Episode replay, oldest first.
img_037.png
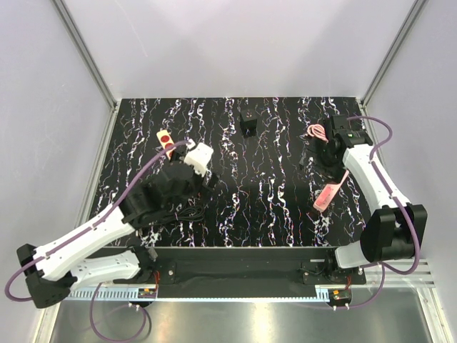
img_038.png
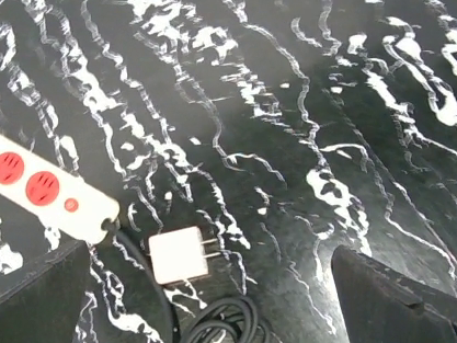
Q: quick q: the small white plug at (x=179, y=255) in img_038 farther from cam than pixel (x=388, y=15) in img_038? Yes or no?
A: No.
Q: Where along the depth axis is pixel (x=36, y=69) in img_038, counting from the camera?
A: 0.471 m.
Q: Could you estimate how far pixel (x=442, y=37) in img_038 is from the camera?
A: 0.415 m.
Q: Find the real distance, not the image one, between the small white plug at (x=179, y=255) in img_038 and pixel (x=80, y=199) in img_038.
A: 0.107 m.
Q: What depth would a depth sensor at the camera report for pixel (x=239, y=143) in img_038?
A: 0.412 m.
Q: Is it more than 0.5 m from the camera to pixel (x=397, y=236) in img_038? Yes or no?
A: No.
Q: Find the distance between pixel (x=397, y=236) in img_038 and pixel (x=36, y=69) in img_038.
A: 0.407 m.
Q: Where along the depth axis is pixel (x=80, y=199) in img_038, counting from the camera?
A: 0.387 m.
